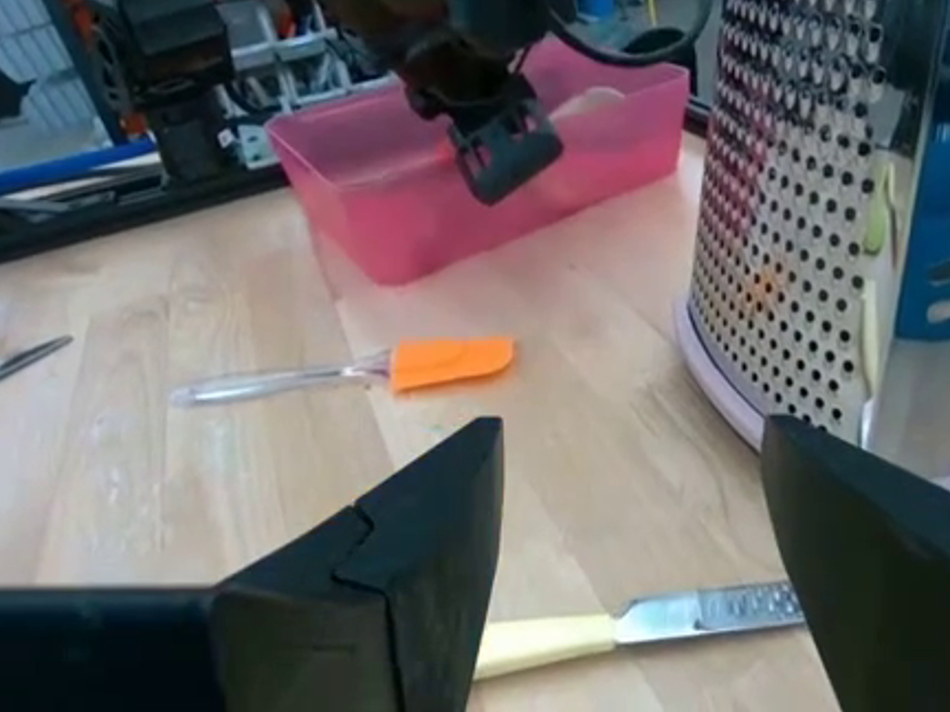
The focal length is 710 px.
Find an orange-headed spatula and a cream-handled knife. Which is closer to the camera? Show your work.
Orange-headed spatula: pixel (438, 361), depth ≈ 34.4 cm
Cream-handled knife: pixel (674, 616), depth ≈ 22.8 cm
Compare the depths: 22.8 < 34.4
Closer to the camera: cream-handled knife
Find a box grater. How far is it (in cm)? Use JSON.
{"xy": [937, 45], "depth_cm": 16.1}
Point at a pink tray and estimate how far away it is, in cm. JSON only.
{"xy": [390, 205], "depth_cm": 39.1}
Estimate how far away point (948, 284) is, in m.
0.192
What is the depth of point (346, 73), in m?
2.030
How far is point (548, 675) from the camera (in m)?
0.219
